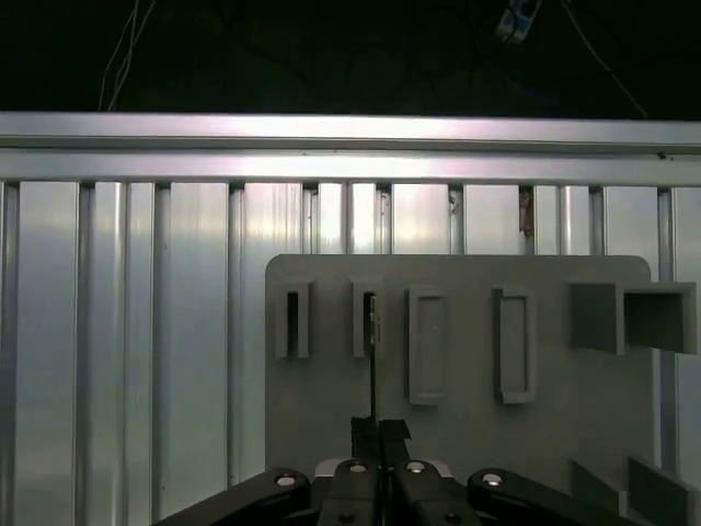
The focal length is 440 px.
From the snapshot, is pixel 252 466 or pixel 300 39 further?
pixel 300 39

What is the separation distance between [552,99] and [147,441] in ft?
3.92

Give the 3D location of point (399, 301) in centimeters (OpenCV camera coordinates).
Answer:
(2.6, 1.7, 22.7)

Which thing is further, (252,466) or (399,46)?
(399,46)

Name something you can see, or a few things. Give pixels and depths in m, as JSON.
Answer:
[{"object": "ribbed aluminium table", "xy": [110, 329], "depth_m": 0.230}, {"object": "grey fixture plate", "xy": [470, 437], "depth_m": 0.227}]

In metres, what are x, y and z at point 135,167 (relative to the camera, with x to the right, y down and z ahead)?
(-0.115, -0.055, 0.233)

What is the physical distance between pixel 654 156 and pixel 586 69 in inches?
41.88

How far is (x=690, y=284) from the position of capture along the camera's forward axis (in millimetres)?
195

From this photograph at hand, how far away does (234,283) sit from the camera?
9.26 inches

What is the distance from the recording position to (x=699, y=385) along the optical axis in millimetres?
241

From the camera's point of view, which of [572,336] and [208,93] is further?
[208,93]

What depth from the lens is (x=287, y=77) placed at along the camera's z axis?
3.522ft

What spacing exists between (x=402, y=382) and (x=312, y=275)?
7.3 centimetres

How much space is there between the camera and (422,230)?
0.24 meters

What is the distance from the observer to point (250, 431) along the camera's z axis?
0.23 metres

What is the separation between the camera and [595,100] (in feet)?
3.63

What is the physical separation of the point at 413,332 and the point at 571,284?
89 millimetres

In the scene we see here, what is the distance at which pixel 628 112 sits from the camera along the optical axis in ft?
3.64
